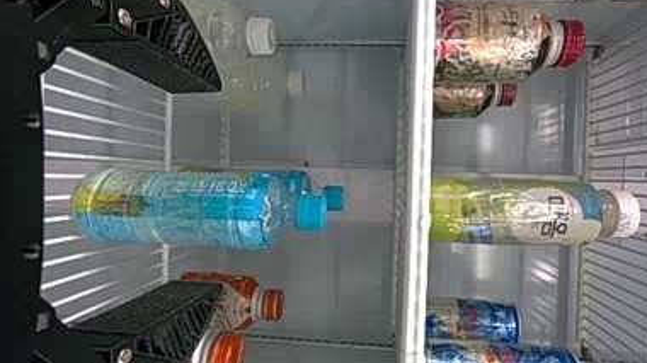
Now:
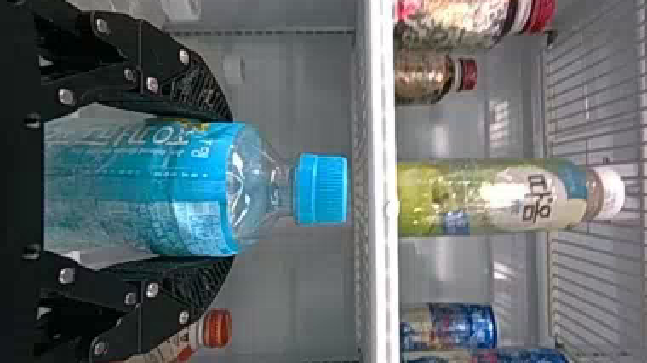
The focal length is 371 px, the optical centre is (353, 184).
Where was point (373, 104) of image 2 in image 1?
[414, 137]
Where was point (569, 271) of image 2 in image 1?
[598, 280]
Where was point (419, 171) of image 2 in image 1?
[452, 187]
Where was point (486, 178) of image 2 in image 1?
[510, 196]
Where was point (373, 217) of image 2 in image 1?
[410, 225]
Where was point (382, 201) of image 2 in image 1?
[417, 215]
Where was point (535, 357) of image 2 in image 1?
[545, 353]
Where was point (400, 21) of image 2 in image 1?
[443, 59]
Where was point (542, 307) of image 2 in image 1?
[571, 312]
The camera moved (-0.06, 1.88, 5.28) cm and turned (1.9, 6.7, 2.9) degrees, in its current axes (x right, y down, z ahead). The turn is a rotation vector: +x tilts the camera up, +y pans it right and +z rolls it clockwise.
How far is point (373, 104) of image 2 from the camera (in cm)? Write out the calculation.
Match in image 1: (414, 137)
Lens distortion: small
With the camera's turn undone = (414, 137) rotated by (-1.9, -6.7, -2.9) degrees = (368, 148)
Shift in y = 148 - 104 = 44 px
Pixels from centre = 148 - 184 = -36 px
Depth = (focal length * move down - pixels from centre * move ahead) / shift = (371 * 1.88 - (-36) * 5.28) / 44 = (697.48 - (-190.08)) / 44 = 887.56 / 44 = 20.2 cm
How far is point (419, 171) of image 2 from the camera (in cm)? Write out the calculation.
Match in image 1: (452, 187)
Lens distortion: small
With the camera's turn undone = (452, 187) rotated by (-1.9, -6.7, -2.9) degrees = (407, 195)
Shift in y = 195 - 171 = 24 px
Pixels from centre = 195 - 184 = 11 px
Depth = (focal length * move down - pixels from centre * move ahead) / shift = (371 * 1.88 - 11 * 5.28) / 24 = (697.48 - 58.08) / 24 = 639.4 / 24 = 26.6 cm
